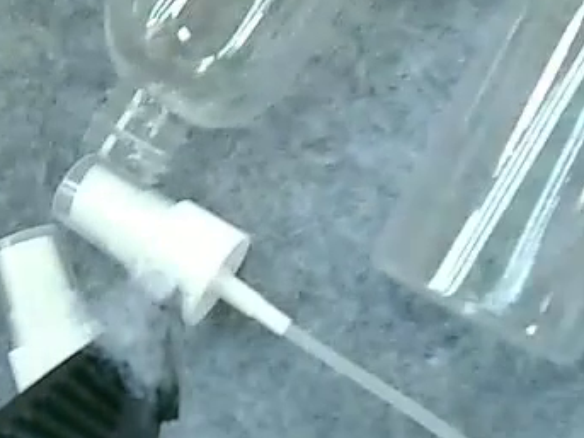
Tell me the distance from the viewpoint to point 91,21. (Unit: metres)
Around 0.179 metres
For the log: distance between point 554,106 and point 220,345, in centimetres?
Around 8.9 centimetres
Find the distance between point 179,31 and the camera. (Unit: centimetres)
Around 17.6 centimetres
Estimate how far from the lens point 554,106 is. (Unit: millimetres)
Around 169 millimetres
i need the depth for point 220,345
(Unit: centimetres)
Around 17.8 centimetres
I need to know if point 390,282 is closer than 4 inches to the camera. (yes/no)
No
